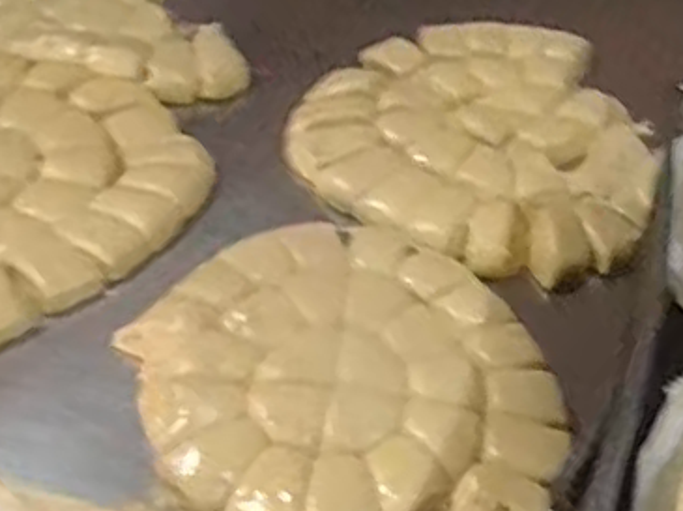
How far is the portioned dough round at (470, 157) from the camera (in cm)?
86.7
